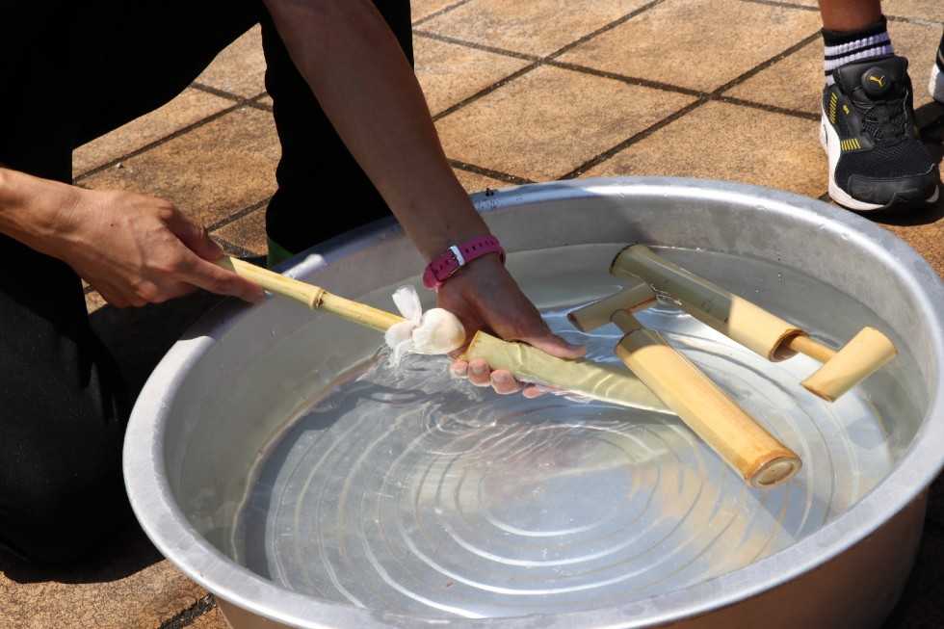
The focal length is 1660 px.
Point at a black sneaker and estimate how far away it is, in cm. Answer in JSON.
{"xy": [876, 138], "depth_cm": 183.8}
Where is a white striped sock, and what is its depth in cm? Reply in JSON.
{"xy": [855, 52], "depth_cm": 190.4}
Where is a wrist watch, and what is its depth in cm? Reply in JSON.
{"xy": [459, 259], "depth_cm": 151.7}
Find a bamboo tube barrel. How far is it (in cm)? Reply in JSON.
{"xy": [565, 373], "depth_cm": 149.3}
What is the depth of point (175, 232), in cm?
149.1
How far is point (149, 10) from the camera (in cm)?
168.8
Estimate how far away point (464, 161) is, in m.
2.085
